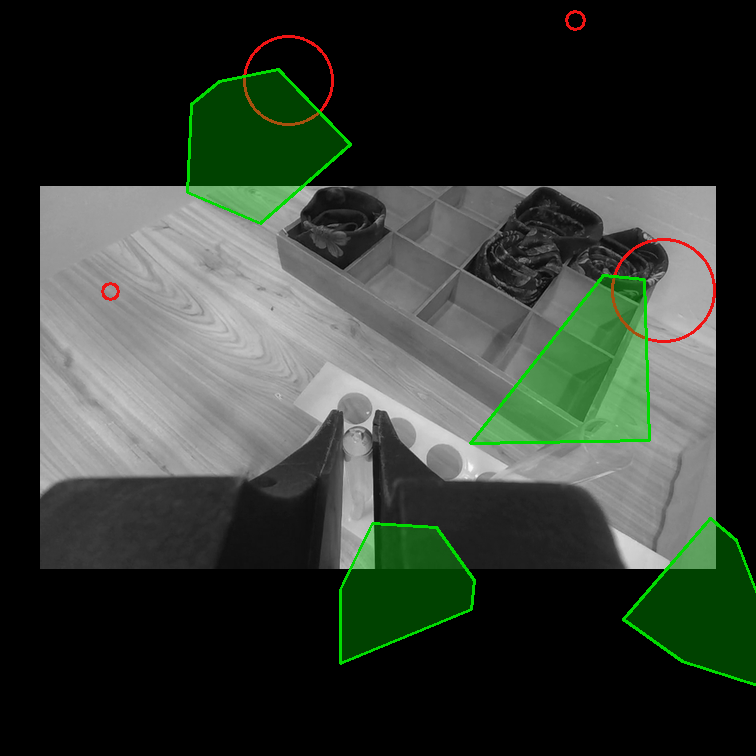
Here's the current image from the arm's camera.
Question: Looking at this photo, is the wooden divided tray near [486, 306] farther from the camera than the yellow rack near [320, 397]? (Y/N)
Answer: Y

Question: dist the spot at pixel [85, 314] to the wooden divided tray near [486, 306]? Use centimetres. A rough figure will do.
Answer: approx. 41 cm

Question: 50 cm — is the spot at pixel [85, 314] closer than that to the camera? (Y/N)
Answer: Y

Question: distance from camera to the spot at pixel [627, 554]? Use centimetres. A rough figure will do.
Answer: approx. 19 cm

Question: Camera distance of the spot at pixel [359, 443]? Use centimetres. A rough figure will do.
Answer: approx. 12 cm

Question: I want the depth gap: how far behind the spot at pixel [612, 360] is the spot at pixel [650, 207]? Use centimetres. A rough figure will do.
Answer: approx. 5 cm

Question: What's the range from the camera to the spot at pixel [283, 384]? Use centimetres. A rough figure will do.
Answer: approx. 32 cm

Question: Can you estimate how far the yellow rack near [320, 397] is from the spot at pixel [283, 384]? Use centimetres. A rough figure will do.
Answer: approx. 11 cm

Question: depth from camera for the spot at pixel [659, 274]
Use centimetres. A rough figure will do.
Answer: approx. 35 cm

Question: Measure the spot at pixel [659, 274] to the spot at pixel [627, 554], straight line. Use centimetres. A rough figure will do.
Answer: approx. 31 cm

